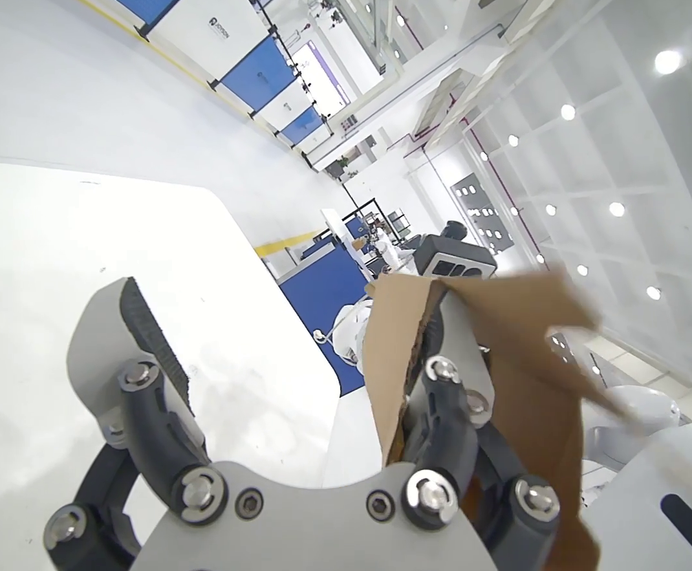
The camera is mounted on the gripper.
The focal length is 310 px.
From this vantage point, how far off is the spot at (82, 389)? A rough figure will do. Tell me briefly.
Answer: About 7 centimetres from the camera.
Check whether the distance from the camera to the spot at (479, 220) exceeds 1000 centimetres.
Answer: Nope
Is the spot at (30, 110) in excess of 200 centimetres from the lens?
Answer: Nope
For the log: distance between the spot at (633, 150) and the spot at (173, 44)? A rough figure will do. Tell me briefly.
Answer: About 565 centimetres apart.
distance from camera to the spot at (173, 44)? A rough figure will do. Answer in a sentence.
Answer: Its depth is about 297 centimetres.
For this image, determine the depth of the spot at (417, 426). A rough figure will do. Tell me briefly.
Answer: Around 9 centimetres.
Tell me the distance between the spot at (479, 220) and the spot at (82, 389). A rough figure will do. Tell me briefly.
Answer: About 781 centimetres apart.
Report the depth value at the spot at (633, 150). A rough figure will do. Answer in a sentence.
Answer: The camera is 407 centimetres from the spot at (633, 150).
